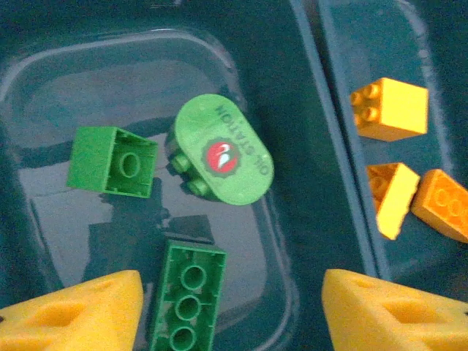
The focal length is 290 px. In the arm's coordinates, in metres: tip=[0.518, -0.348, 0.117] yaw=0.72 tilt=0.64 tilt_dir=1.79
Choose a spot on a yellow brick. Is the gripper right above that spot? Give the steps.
Yellow brick: at (389, 107)
Spot straight below the gripper: (191, 254)
Offset right in the picture ≈ 0.127 m
Offset up in the picture ≈ 0.087 m
Picture right, in the arm's axes = (cos(yaw), sin(yaw)) = (cos(0.72), sin(0.72)) = (0.752, 0.659)
Picture up, in the arm's axes = (-sin(yaw), cos(yaw)) = (-0.659, 0.752)
Move = offset right · picture right + offset up · picture up = 0.127 · (0.752, 0.659) + 0.087 · (-0.659, 0.752) = (0.038, 0.149) m
Target = tip + move = (0.518, -0.348) + (0.038, 0.149) = (0.556, -0.199) m
Distance to move = √(0.038² + 0.149²) = 0.154 m
Lined up (within 0.02 m)? 0.154 ≥ 0.02, so no
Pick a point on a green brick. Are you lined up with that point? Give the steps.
Green brick: at (112, 161)
Spot straight below the gripper: (191, 254)
Offset right in the picture ≈ -0.040 m
Offset up in the picture ≈ 0.048 m
Picture right, in the arm's axes = (cos(yaw), sin(yaw)) = (cos(0.72), sin(0.72)) = (0.752, 0.659)
Picture up, in the arm's axes = (-sin(yaw), cos(yaw)) = (-0.659, 0.752)
Move = offset right · picture right + offset up · picture up = -0.040 · (0.752, 0.659) + 0.048 · (-0.659, 0.752) = (-0.062, 0.010) m
Target = tip + move = (0.518, -0.348) + (-0.062, 0.010) = (0.456, -0.338) m
Distance to move = √((-0.062)² + 0.010²) = 0.063 m
Lined up (within 0.02 m)? 0.063 ≥ 0.02, so no
